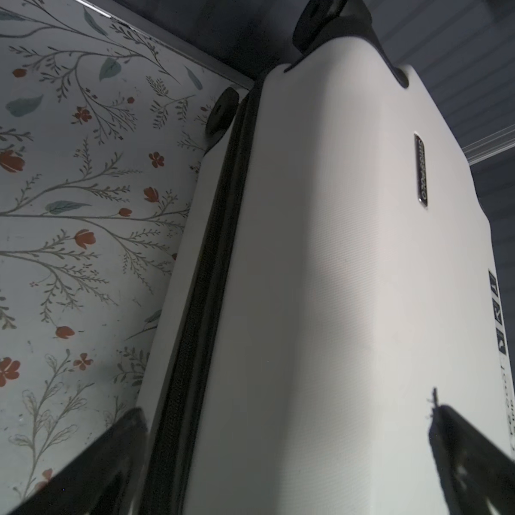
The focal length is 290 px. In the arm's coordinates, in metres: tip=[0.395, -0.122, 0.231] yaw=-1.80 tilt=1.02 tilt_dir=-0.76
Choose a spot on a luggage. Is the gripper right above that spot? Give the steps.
Luggage: at (332, 319)
Where the gripper would land: (196, 408)
Offset right in the image: about 0.031 m
Offset up in the image: about 0.036 m
Image right, in the arm's axes = (cos(yaw), sin(yaw)) = (cos(-1.80), sin(-1.80)) = (-0.227, -0.974)
Image up, in the arm's axes = (-sin(yaw), cos(yaw)) = (0.974, -0.227)
Move = offset right * image right + offset up * image up = 0.031 * (-0.227, -0.974) + 0.036 * (0.974, -0.227) = (0.028, -0.038) m
New position = tip + move = (0.395, -0.122) + (0.028, -0.038) = (0.423, -0.160) m
Distance to move = sqrt(0.028^2 + (-0.038)^2) = 0.047 m
Lined up (within 0.02 m)? 0.047 >= 0.02, so no
